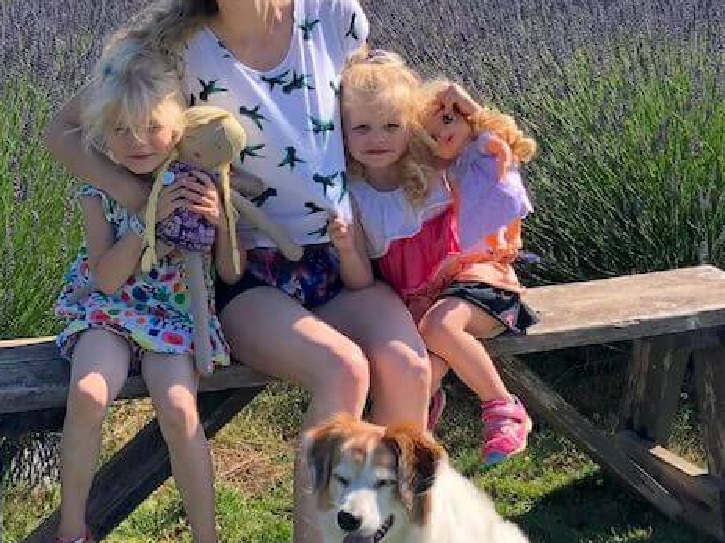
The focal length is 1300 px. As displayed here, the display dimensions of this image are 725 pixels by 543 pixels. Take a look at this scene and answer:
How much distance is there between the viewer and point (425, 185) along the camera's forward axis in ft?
8.60

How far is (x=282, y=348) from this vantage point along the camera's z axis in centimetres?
243

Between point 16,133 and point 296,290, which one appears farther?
point 16,133

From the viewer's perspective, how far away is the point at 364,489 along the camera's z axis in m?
1.95

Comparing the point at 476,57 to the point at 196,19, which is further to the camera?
the point at 476,57

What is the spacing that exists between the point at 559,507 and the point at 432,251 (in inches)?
36.5

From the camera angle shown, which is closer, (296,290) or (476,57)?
(296,290)

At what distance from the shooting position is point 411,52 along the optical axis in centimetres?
520

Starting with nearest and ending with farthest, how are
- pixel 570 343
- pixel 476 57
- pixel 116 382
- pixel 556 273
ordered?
pixel 116 382 < pixel 570 343 < pixel 556 273 < pixel 476 57

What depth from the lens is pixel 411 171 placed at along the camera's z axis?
2.61 metres

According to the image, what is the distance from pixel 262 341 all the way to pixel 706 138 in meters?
1.83

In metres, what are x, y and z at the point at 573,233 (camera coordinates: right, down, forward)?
(0.62, -0.11, 3.88)

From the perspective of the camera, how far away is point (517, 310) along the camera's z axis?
267cm

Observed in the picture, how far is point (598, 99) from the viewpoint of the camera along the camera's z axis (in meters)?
3.94

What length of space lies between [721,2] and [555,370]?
8.89 feet

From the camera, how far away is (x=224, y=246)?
2462 millimetres

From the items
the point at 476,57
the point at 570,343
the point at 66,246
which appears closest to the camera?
the point at 570,343

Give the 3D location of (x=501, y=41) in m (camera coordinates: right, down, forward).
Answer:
(0.52, -0.86, 4.86)

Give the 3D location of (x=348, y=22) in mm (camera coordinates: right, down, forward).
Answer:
(-29, -521, 2707)

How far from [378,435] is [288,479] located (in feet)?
4.83

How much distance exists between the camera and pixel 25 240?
122 inches

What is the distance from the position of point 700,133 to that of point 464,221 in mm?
1391

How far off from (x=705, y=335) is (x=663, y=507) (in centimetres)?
43
